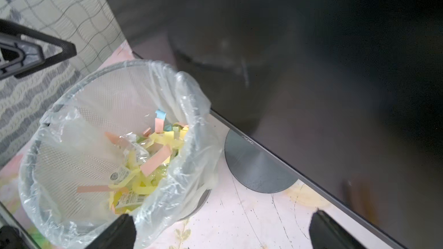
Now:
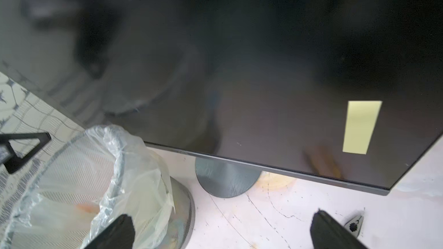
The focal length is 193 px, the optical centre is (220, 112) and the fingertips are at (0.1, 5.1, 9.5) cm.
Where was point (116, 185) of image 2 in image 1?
[192, 159]
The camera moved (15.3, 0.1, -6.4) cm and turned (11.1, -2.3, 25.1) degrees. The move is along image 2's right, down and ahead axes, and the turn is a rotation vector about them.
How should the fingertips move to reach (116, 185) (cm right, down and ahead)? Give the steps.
Match in image 1: (192, 159)
Lens distortion: small
Corrected for the turn = (192, 159) rotated by (-11.1, 2.3, -25.1) degrees = (230, 206)
Disparity in x = 230 - 116 = 114 px
Pixels from centre = 230 - 220 = 10 px
Depth = (focal length * move right - pixels from centre * move ahead) / disparity = (193 * 15.3 - 10 * (-6.4)) / 114 = (2952.9 - (-64)) / 114 = 3016.9 / 114 = 26.5 cm
Right of the camera: about -14.2 cm
Down from the camera: about 9.4 cm
From the fingertips = (right, down, depth) - fingertips = (-14.2, 9.4, 26.5) - (0.1, 5.1, 9.5) = (-14.3, 4.3, 17.0) cm
Is that point where the fingertips would close? no
